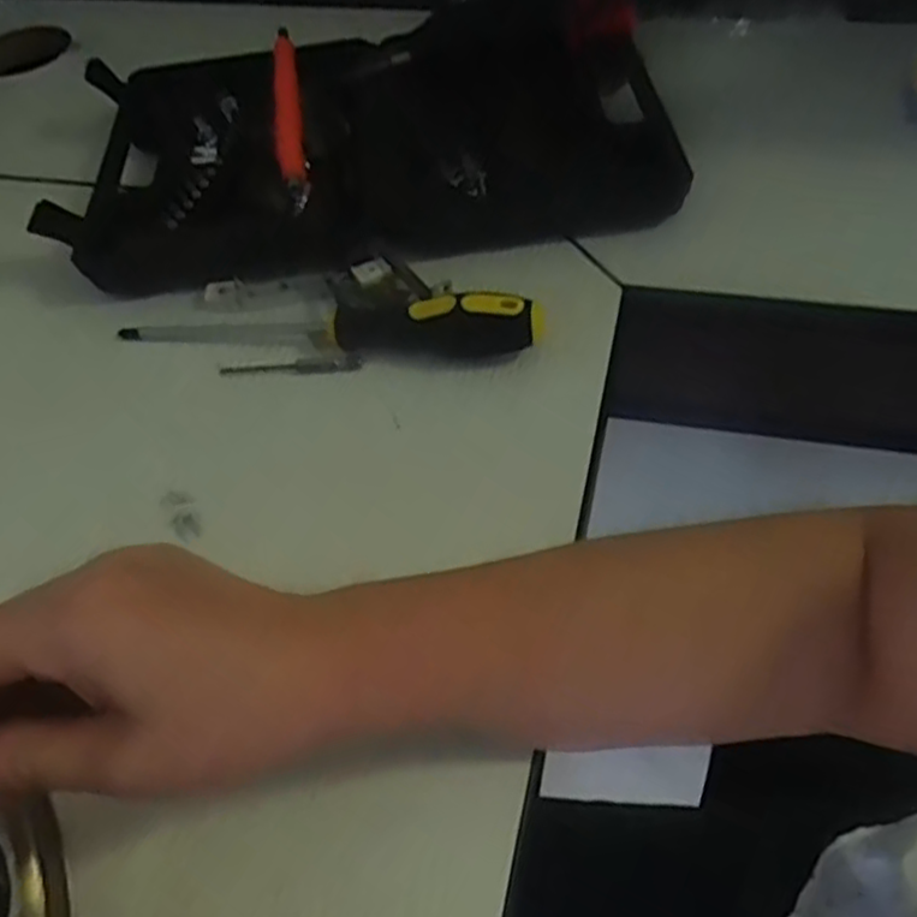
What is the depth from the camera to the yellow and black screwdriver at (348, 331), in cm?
41.9
